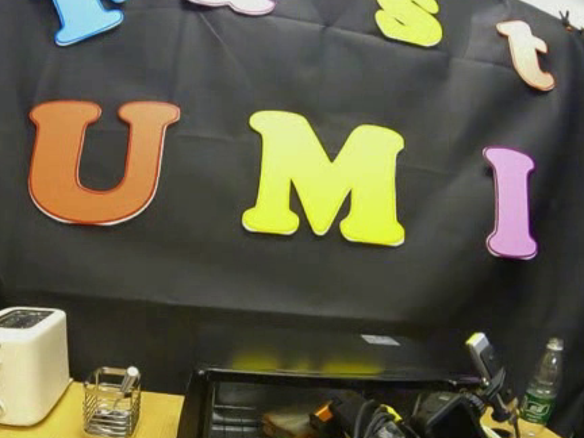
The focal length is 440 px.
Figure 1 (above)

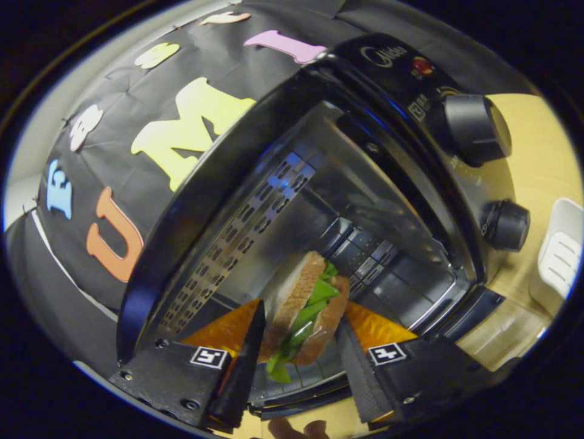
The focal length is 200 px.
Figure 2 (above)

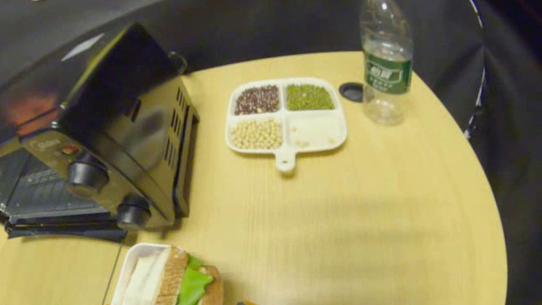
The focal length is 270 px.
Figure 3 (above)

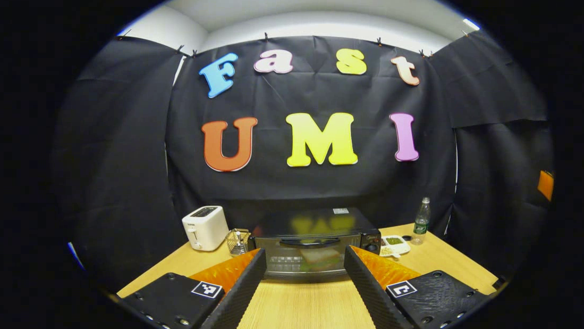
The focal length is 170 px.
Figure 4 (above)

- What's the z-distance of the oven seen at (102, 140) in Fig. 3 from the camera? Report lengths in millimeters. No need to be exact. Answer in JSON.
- {"answer_mm": 176}
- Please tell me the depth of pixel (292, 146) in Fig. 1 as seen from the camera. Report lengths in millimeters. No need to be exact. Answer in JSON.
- {"answer_mm": 908}
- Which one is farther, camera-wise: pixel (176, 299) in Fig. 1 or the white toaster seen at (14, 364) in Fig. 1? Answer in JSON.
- {"answer": "pixel (176, 299) in Fig. 1"}
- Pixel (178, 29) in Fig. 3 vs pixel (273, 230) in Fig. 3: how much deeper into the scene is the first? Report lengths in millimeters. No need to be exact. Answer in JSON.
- {"answer_mm": 244}
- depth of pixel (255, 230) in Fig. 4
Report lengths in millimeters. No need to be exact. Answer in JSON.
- {"answer_mm": 404}
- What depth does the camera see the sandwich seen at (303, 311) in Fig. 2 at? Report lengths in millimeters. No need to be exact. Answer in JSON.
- {"answer_mm": 107}
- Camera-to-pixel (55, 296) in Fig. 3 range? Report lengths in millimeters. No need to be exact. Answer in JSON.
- {"answer_mm": 220}
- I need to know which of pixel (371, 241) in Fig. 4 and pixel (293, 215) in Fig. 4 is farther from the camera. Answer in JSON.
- {"answer": "pixel (293, 215) in Fig. 4"}
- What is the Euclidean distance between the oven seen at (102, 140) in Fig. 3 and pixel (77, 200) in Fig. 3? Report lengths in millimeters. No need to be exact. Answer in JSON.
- {"answer_mm": 175}
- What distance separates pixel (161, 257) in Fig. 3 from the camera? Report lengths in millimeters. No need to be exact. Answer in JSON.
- {"answer_mm": 156}
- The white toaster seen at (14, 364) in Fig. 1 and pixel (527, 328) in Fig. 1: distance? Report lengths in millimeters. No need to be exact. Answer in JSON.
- {"answer_mm": 1092}
